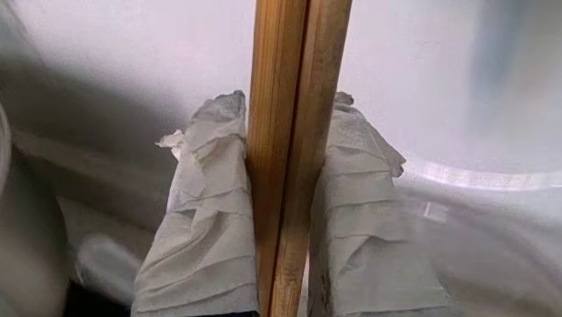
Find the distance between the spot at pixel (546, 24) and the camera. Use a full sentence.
Seen from the camera, the spot at pixel (546, 24) lies at a depth of 19.5 cm.
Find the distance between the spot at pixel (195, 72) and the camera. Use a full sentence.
Seen from the camera, the spot at pixel (195, 72) lies at a depth of 28.5 cm.
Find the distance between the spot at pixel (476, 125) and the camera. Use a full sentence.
Seen from the camera, the spot at pixel (476, 125) lies at a depth of 23.3 cm.
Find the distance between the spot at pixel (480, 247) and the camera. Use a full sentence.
Seen from the camera, the spot at pixel (480, 247) lies at a depth of 27.7 cm.
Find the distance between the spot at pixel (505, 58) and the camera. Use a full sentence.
Seen from the camera, the spot at pixel (505, 58) lies at a depth of 20.9 cm.
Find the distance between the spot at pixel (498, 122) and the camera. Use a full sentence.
Seen from the camera, the spot at pixel (498, 122) lies at a depth of 22.8 cm.
